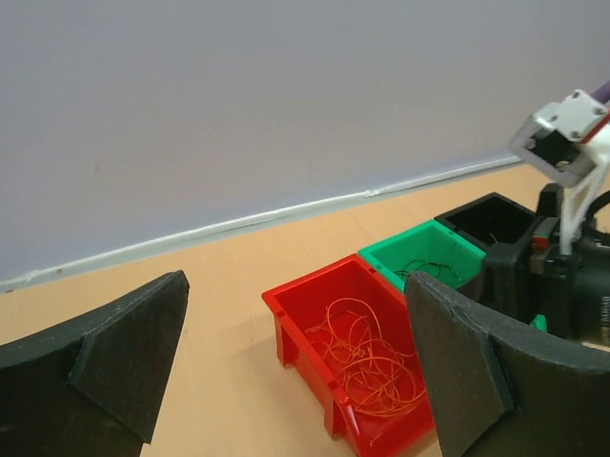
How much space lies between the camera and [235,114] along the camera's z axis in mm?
552

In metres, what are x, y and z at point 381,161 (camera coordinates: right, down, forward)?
(0.133, -0.116, 0.692)

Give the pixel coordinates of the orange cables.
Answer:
(375, 363)

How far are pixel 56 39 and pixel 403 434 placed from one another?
52.1cm

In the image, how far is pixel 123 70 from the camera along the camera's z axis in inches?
18.62

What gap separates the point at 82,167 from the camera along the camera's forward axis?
517 mm

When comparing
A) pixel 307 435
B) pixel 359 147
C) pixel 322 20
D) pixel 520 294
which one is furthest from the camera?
pixel 359 147

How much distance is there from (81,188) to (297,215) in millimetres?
318

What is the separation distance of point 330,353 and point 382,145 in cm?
38.5

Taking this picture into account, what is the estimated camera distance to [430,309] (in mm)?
122

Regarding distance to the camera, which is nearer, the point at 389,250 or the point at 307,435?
the point at 307,435

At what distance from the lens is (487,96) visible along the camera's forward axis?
0.696 m

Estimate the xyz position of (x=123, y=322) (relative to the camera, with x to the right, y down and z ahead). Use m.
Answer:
(-0.046, 0.024, 0.101)

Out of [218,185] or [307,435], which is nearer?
[307,435]

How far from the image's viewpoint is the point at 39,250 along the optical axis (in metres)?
0.556

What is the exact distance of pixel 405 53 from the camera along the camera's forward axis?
592 mm

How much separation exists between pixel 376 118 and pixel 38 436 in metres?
0.627

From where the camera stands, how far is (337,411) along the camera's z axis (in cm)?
32.9
